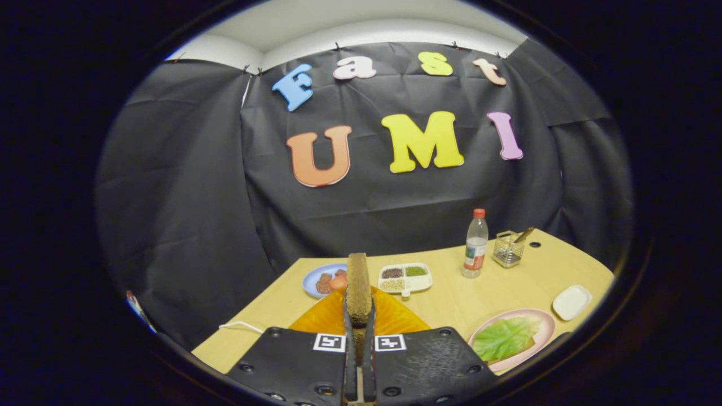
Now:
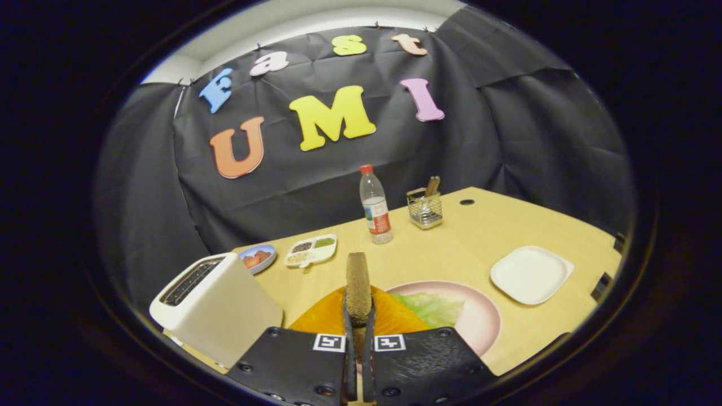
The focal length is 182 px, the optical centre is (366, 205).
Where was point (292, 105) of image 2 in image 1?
[384, 121]
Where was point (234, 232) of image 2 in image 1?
[301, 241]
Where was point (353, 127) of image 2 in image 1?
[444, 156]
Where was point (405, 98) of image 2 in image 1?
[491, 133]
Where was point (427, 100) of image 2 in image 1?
[510, 137]
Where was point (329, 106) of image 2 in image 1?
[422, 129]
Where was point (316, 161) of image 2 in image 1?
[404, 185]
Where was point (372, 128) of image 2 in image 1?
[461, 160]
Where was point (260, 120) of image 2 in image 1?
[348, 131]
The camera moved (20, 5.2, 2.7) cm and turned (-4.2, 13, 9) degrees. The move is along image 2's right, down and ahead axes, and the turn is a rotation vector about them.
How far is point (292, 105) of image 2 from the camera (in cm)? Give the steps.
In image 1: (384, 121)
Lens distortion: too large to triangulate
Estimated depth ~ 69.1 cm
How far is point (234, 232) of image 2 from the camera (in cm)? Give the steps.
In image 1: (301, 241)
Lens distortion: too large to triangulate
Estimated depth ~ 72.7 cm
